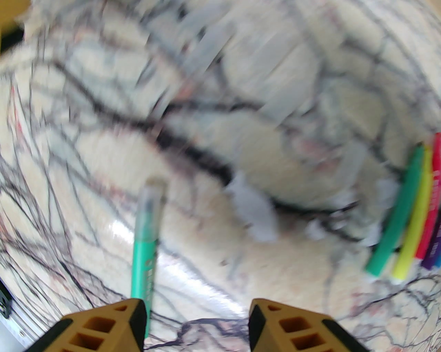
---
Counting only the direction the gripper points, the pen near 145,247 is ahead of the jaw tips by 5.0 cm.
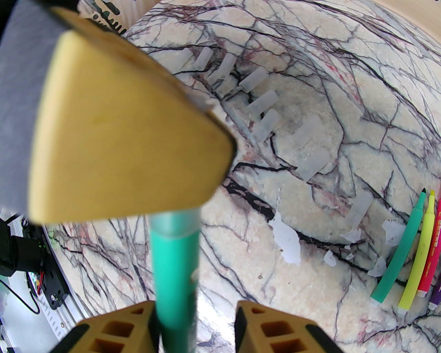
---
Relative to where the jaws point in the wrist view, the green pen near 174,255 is 3.9 cm up.
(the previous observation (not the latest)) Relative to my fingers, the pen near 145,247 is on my left.
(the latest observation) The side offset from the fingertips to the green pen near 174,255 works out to 0.9 cm left.
